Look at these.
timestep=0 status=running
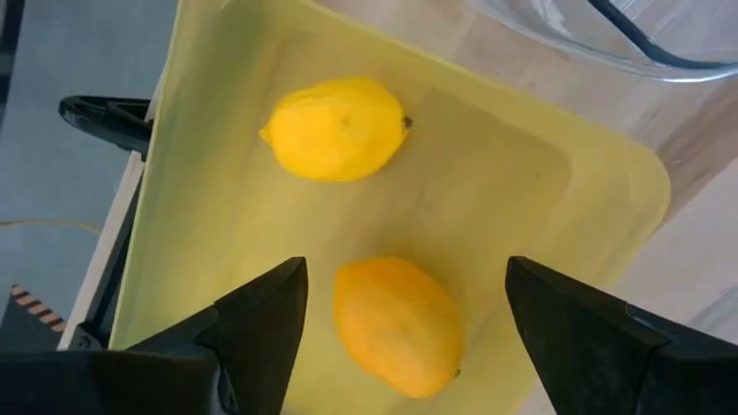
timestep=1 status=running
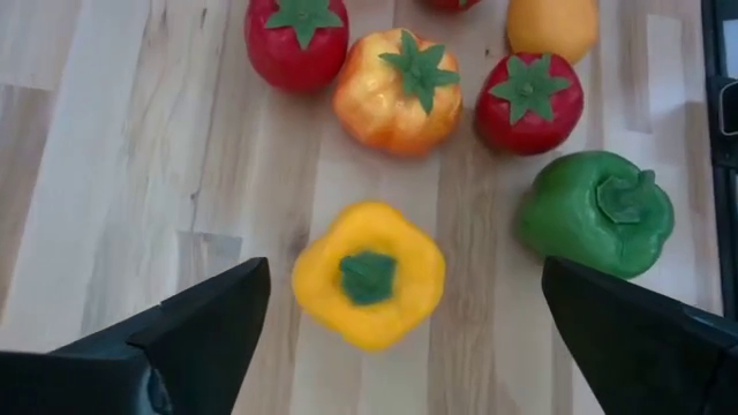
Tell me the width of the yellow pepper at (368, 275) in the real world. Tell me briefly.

To fit around the yellow pepper at (368, 275), the fingers should spread 67 mm.

